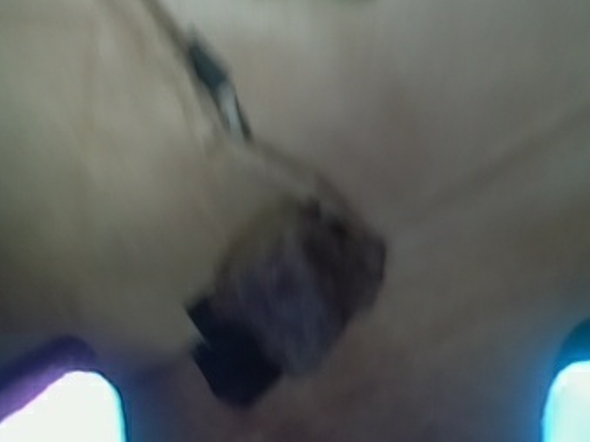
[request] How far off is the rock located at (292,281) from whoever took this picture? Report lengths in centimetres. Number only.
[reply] 10.8
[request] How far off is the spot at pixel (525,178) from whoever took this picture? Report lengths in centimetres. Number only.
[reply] 12.8
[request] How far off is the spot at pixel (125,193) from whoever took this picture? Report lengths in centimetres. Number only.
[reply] 13.7
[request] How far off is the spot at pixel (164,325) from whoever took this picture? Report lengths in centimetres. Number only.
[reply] 14.9
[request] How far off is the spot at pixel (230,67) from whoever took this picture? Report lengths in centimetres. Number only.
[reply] 12.6
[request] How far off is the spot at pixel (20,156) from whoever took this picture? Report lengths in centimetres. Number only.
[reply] 13.6
